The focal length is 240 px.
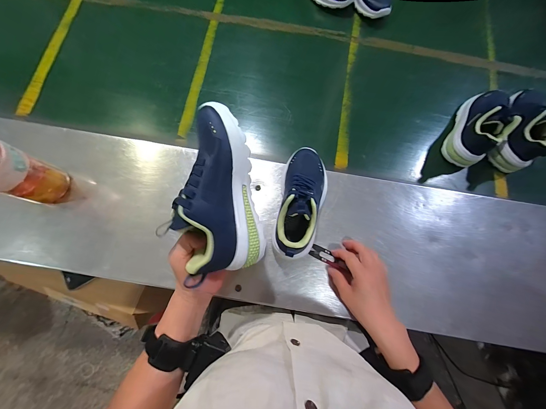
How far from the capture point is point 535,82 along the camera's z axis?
53.3 cm

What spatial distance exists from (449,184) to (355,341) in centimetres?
37.1

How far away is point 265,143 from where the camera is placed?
19.72 inches

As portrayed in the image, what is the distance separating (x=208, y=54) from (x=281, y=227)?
46.8cm

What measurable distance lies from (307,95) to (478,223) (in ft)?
1.427

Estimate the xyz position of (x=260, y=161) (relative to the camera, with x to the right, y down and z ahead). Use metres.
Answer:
(-0.025, -0.084, 0.463)

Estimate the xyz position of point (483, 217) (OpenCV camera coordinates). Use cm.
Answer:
(40.2, 2.4, 45.0)

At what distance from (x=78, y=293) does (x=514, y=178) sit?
3.422ft

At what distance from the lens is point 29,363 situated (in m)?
0.935

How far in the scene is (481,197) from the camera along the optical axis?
44.6cm

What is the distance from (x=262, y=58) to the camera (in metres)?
0.554

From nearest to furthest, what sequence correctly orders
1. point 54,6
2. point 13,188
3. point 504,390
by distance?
point 13,188 → point 54,6 → point 504,390

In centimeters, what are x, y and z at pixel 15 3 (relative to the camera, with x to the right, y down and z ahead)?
(-63.1, -49.4, 57.7)

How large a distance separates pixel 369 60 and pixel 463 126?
10.18 inches

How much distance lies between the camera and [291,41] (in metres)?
0.569

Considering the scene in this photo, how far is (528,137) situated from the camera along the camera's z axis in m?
0.449

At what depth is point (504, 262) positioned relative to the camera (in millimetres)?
448

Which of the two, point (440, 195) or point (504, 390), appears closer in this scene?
point (440, 195)

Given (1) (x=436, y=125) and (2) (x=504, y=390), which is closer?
(1) (x=436, y=125)

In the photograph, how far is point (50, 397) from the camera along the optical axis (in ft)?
2.970

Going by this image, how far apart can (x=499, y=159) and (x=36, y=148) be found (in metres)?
0.929

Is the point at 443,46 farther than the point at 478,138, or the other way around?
the point at 443,46

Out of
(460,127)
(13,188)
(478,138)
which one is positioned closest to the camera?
(13,188)
